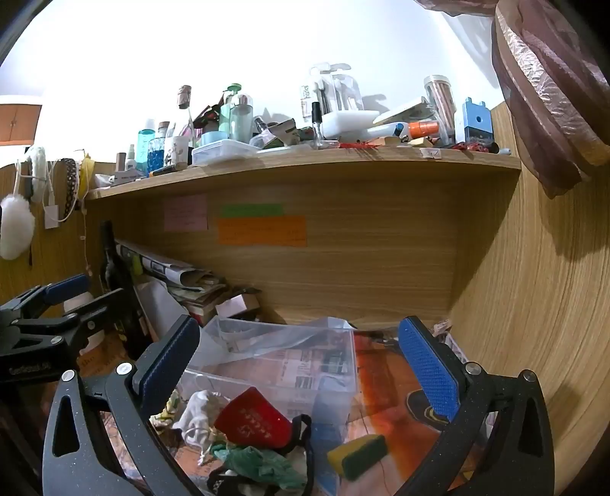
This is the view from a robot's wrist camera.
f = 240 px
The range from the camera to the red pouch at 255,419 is 0.202 m.
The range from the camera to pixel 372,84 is 0.385 m.
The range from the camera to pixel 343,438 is 0.225 m.
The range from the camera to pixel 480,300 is 0.286 m.
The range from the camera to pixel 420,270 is 0.427 m.
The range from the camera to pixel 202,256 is 0.538 m.
